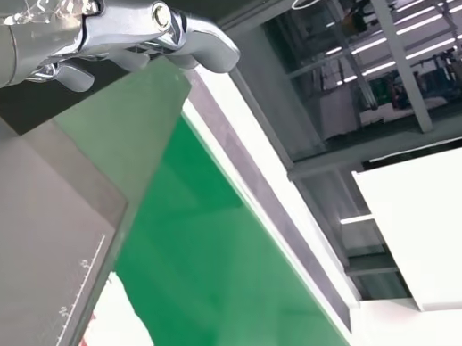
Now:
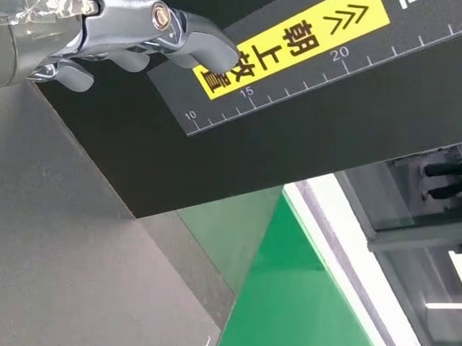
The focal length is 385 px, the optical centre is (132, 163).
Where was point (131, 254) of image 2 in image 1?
[18, 167]
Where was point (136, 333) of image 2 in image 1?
[29, 233]
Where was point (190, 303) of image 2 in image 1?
[82, 209]
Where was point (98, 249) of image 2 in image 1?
out of view
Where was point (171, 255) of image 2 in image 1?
[60, 168]
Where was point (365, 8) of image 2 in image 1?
out of view
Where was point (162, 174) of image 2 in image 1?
[29, 86]
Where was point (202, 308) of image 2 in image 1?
[95, 213]
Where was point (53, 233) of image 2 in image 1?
out of view
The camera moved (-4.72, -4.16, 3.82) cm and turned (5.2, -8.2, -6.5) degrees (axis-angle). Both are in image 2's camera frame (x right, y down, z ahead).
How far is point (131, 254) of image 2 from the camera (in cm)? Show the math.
Same point in image 1: (18, 167)
Lens distortion: small
With the camera's turn undone = (18, 167) rotated by (-5.2, 8.2, 6.5) degrees = (74, 192)
Shift in y = 192 - 254 = -62 px
Pixels from centre = 192 - 163 = 29 px
Depth = (focal length * move down - pixels from centre * move ahead) / shift = (385 * (-4.16) - 29 * 3.82) / (-62) = (-1601.6 - 110.78) / (-62) = -1712.38 / (-62) = 27.6 cm
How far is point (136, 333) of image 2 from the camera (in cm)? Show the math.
Same point in image 1: (29, 233)
Lens distortion: small
With the camera's turn undone = (29, 233) rotated by (-5.2, 8.2, 6.5) degrees = (76, 258)
Shift in y = 258 - 333 = -75 px
Pixels from centre = 258 - 163 = 95 px
Depth = (focal length * move down - pixels from centre * move ahead) / shift = (385 * (-4.16) - 95 * 3.82) / (-75) = (-1601.6 - 362.9) / (-75) = -1964.5 / (-75) = 26.2 cm
